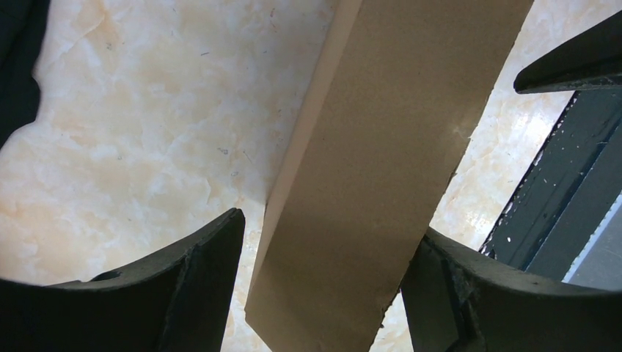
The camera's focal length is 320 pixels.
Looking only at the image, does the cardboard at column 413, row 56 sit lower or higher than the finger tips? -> In the image, the cardboard at column 413, row 56 appears higher than the finger tips.
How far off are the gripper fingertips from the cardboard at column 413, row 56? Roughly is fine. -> It's 0.08 m.
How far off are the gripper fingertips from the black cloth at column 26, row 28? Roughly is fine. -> It's 0.30 m.
